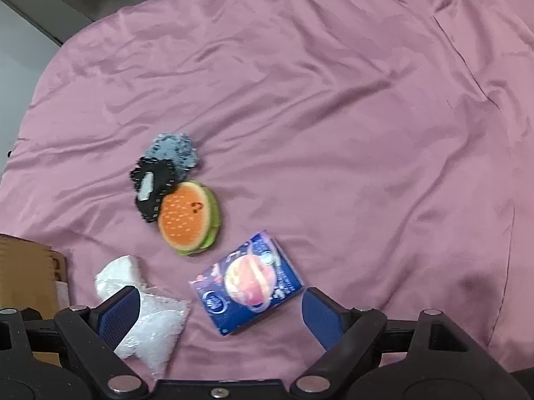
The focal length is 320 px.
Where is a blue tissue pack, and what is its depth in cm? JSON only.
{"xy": [254, 278], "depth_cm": 22.5}
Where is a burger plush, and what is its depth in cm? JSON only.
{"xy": [190, 212], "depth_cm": 25.3}
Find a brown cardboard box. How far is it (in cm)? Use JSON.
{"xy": [25, 271], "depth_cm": 30.0}
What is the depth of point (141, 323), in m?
0.241
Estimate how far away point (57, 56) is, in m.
0.583
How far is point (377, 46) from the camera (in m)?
0.252
